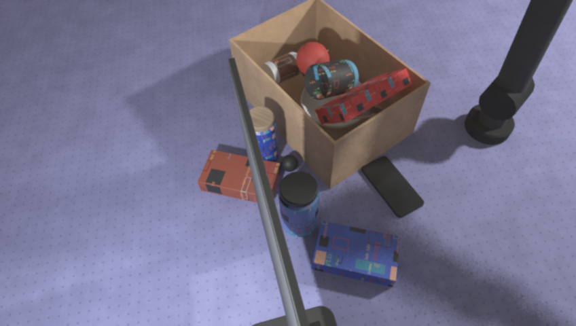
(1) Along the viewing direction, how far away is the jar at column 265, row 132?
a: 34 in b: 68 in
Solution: a
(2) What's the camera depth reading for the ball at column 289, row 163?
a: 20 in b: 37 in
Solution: b
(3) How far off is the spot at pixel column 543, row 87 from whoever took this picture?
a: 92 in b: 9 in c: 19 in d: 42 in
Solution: d
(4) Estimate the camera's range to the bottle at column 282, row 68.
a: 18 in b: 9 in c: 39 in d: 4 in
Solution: c
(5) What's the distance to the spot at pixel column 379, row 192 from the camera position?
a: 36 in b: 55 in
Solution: a
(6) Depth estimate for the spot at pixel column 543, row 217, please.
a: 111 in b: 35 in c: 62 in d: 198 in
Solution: b
